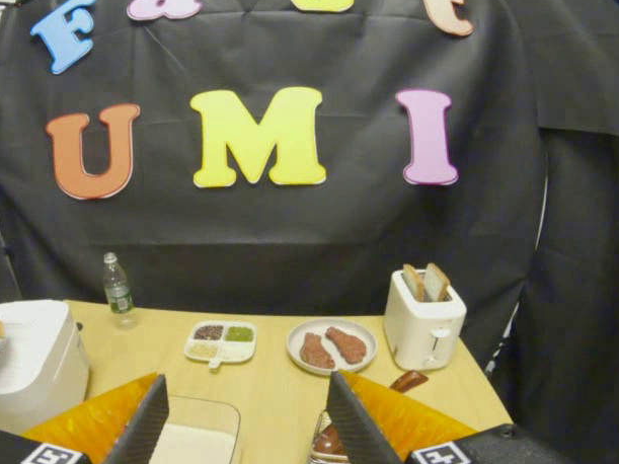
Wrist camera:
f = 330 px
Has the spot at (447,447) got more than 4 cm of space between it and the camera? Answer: Yes.
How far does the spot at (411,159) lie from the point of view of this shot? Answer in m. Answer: I'd estimate 0.878 m.
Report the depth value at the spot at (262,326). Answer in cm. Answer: I'd estimate 77.9 cm.
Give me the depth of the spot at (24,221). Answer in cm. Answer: It's about 66.8 cm away.
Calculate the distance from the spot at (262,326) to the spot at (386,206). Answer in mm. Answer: Around 495 mm.
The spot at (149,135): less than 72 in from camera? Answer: Yes.
